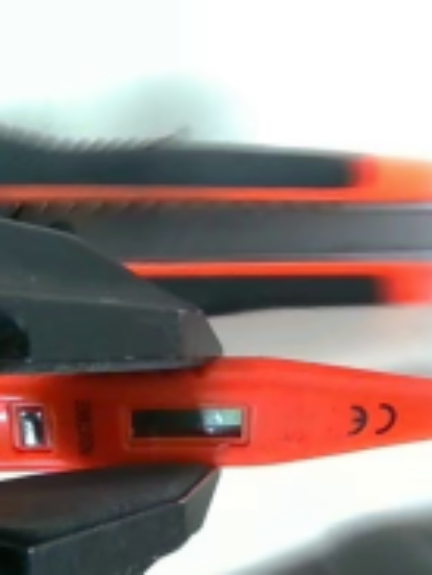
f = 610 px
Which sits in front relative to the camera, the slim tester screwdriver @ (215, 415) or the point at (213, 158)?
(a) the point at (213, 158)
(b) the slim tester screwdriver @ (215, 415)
b

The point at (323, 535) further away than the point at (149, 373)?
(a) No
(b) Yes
b

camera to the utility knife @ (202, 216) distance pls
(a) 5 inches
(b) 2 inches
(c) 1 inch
a

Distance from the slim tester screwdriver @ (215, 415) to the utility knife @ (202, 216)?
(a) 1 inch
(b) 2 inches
b

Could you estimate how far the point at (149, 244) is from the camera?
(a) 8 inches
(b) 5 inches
b

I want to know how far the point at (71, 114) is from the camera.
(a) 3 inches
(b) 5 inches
b

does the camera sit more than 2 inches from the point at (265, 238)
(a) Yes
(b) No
a

